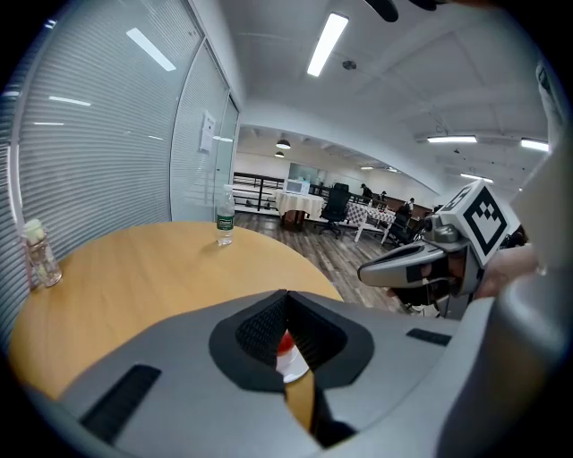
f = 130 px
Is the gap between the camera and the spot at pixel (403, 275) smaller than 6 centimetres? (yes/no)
no
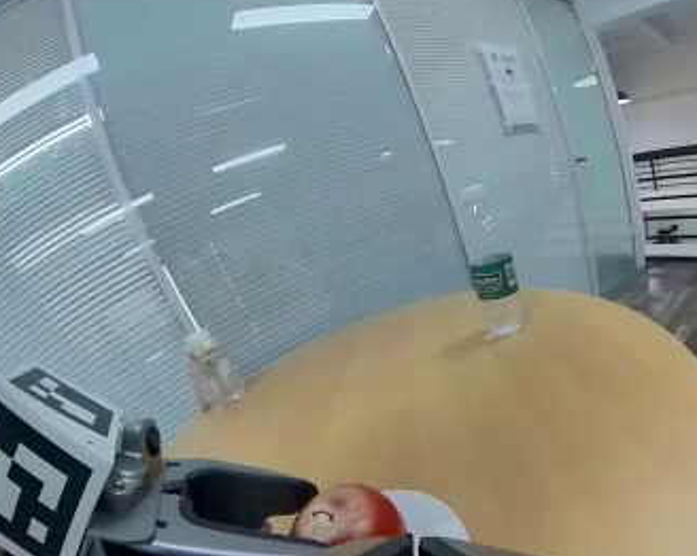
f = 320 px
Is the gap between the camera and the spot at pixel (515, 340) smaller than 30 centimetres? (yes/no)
no
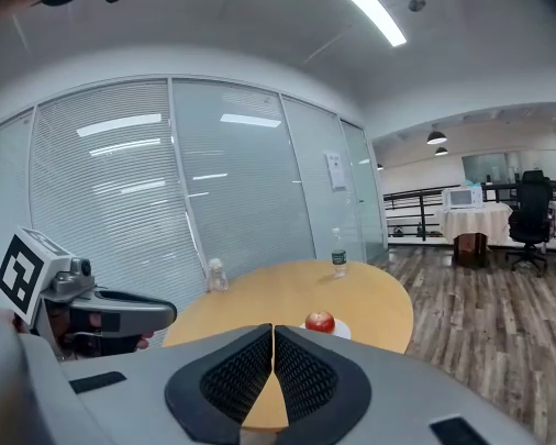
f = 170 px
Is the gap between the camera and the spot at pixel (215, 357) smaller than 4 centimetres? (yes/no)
no
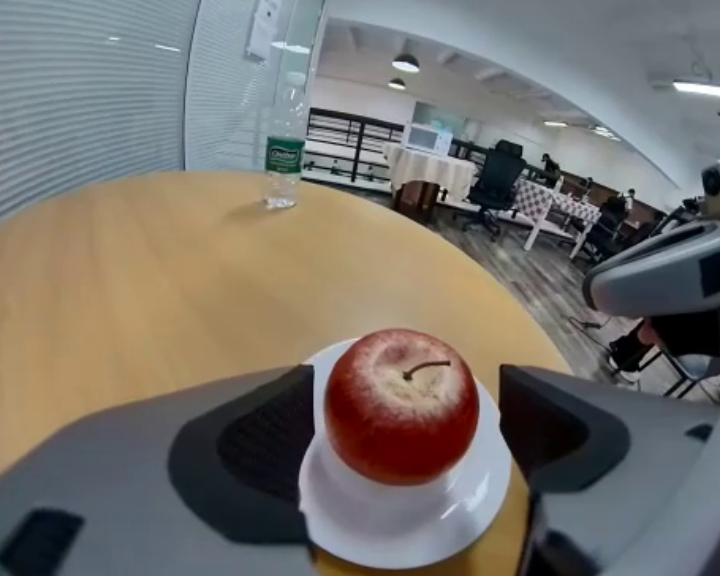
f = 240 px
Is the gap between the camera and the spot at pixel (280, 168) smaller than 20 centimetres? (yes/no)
no
